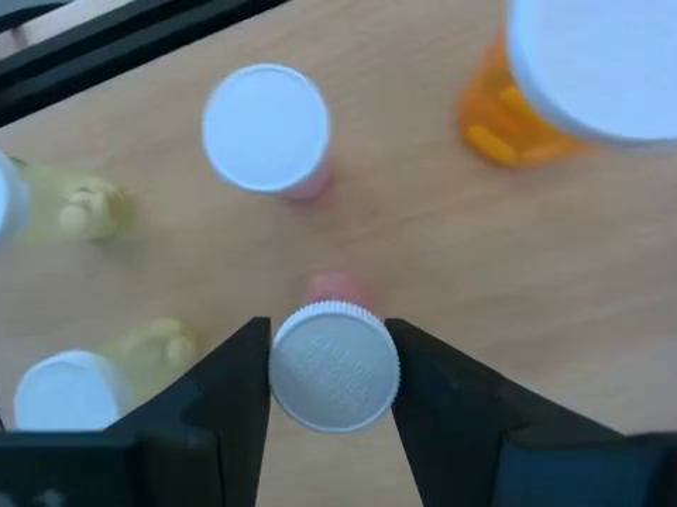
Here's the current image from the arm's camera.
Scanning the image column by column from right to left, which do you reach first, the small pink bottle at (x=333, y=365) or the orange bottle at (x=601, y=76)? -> the orange bottle
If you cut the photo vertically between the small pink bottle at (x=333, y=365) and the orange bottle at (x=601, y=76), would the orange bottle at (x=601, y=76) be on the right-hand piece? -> yes
